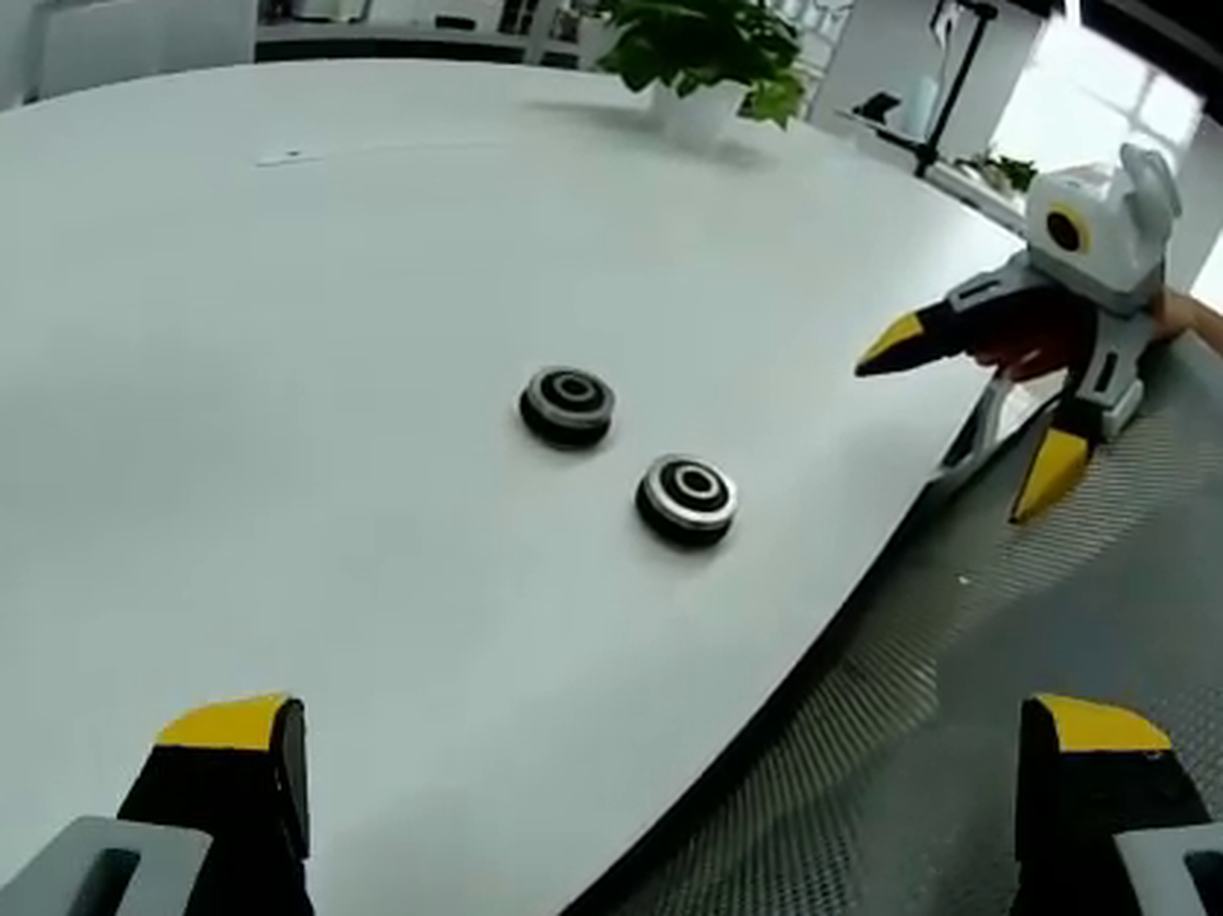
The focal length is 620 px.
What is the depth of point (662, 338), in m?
0.39
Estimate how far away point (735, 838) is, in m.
0.17
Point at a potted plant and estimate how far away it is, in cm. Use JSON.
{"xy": [712, 57], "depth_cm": 81.4}
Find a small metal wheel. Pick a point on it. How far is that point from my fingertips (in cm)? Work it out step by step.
Where the fingertips would meet: pixel (707, 717), depth ≈ 11.6 cm
Small metal wheel: pixel (686, 496), depth ≈ 26.0 cm
Ahead = object depth - fingertip depth = 26.0 - 11.6 = 14.4 cm
Right of the fingertips ≈ -0.5 cm
Down from the fingertips ≈ -3.0 cm
Straight-line distance = sqrt(ahead^2 + right^2 + down^2) = sqrt(14.4^2 + (-0.5)^2 + (-3.0)^2) = 14.7 cm
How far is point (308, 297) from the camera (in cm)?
30.7
